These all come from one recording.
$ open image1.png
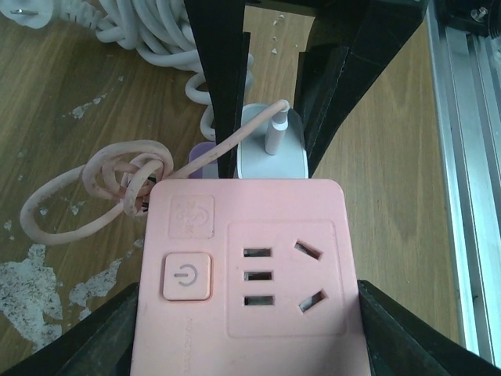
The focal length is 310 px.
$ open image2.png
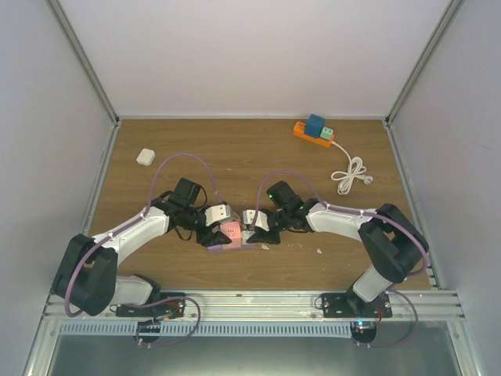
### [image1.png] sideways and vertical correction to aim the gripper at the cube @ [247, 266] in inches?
Left by 0.1 in, up by 0.7 in.

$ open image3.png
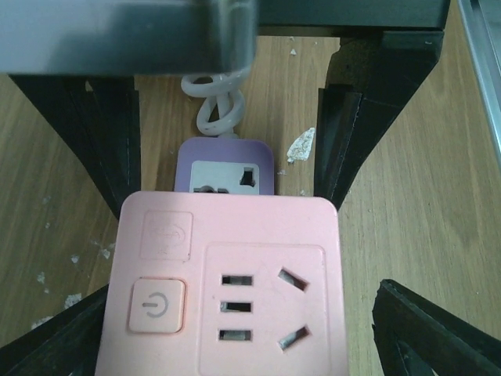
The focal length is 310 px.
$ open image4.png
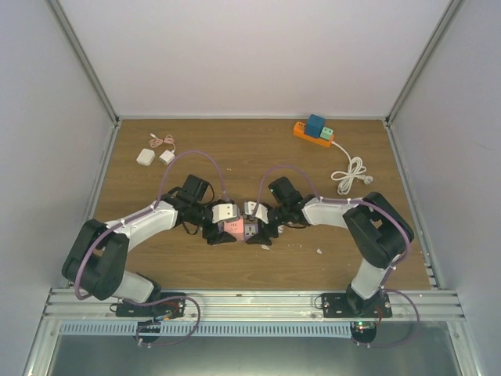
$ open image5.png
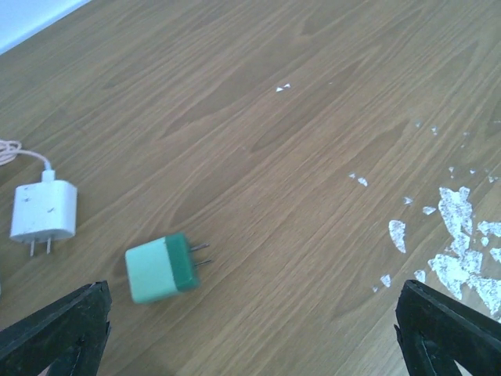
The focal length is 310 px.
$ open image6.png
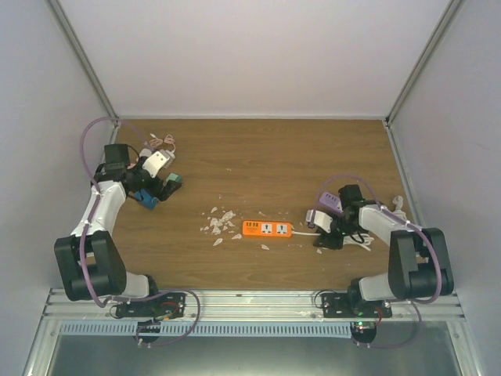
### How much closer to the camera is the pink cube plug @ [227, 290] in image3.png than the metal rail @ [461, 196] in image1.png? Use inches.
5.9 in.

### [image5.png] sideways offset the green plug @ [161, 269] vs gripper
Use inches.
Left by 2.5 in.

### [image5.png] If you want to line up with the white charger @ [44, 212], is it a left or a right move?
Left.

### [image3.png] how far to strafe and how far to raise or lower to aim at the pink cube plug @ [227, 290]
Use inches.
Left by 0.2 in, up by 0.7 in.

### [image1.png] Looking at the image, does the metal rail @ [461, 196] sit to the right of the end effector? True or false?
True.

